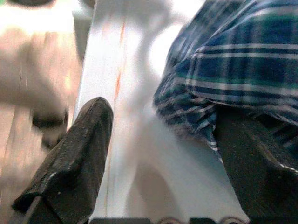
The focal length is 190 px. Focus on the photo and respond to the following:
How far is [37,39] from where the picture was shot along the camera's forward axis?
39.40 inches

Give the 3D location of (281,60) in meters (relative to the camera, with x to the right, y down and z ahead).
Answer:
(0.045, -0.016, 0.064)

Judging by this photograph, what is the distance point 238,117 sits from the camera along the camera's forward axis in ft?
0.235

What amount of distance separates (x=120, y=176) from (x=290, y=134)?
11.1 centimetres

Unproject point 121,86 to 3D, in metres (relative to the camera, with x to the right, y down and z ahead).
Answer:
(-0.025, -0.022, 0.178)

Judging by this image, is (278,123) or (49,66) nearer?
(278,123)

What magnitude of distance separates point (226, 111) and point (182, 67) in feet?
0.092

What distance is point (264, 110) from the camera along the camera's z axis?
7.4cm

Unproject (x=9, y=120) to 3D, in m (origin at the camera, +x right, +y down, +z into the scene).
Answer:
(-0.584, 0.047, 0.789)

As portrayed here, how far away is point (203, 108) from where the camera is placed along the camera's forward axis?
8.5 cm

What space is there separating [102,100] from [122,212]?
0.278 feet

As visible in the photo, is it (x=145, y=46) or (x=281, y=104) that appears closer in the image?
(x=281, y=104)

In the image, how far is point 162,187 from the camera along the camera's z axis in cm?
14.2

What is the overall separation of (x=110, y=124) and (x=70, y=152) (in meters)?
0.034

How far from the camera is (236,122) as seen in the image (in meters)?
0.070

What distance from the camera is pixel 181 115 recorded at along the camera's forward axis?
94 millimetres

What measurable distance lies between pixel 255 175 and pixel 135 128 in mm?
107

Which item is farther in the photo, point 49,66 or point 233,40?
point 49,66

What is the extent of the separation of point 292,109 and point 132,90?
0.420ft

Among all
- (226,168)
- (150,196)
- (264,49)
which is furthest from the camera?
(150,196)

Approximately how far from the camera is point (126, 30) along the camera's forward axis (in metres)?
0.208

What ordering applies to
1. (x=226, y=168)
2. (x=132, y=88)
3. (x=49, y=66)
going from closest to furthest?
(x=226, y=168) < (x=132, y=88) < (x=49, y=66)

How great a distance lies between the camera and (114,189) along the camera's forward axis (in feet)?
0.454
